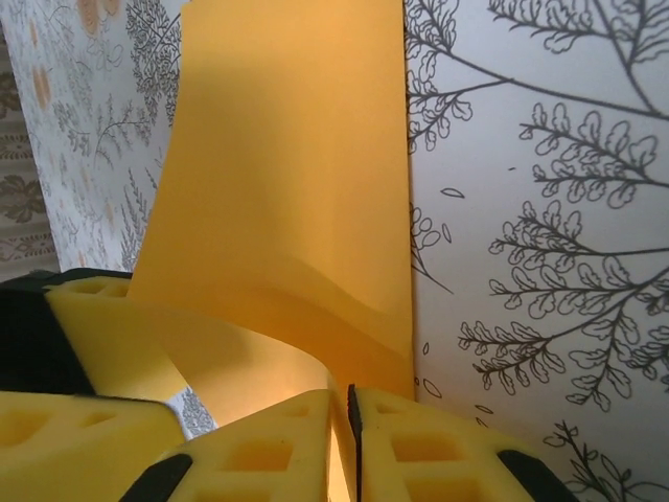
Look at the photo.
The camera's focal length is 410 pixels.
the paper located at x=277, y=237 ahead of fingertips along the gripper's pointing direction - 0.04 m.
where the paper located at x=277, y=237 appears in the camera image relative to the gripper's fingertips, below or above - Above.
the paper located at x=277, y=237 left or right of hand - Left.
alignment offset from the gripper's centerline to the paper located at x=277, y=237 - Left 0.02 m, up 0.03 m.
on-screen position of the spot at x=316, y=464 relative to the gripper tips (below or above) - Below.
